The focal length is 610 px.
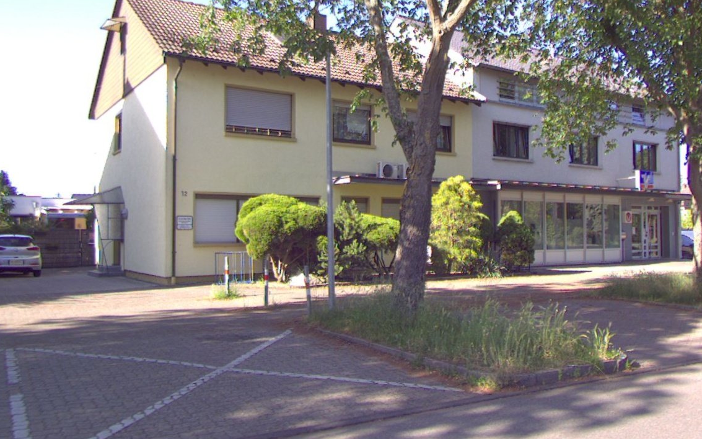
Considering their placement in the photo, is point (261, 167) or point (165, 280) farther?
point (261, 167)

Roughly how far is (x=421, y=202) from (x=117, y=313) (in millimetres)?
5555

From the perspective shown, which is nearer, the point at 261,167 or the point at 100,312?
the point at 100,312

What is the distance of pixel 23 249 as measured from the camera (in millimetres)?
21147

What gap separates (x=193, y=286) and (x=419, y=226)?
7.44 metres

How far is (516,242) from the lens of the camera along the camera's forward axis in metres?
19.9

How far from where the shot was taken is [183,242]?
54.6 ft

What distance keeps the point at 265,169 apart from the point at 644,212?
20097 millimetres

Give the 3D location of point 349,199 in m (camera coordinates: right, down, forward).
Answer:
(-0.04, -0.52, 16.75)

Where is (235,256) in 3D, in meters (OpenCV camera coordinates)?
(-3.32, 1.00, 17.48)

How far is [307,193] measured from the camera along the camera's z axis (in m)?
18.9

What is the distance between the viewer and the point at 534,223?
24086 mm

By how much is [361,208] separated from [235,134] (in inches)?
194

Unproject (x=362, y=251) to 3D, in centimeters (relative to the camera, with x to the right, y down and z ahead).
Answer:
(33, 86, 1712)

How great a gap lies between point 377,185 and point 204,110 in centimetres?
625

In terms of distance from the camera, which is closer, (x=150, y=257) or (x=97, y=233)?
(x=150, y=257)

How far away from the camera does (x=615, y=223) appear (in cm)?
2699

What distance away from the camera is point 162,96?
53.7ft

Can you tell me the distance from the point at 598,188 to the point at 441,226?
9.17 metres

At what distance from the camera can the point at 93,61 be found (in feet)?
72.8

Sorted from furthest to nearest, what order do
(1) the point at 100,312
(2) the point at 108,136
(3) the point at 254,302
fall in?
(2) the point at 108,136, (3) the point at 254,302, (1) the point at 100,312

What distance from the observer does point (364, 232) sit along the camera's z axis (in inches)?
664

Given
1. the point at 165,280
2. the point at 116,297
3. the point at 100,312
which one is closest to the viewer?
the point at 100,312
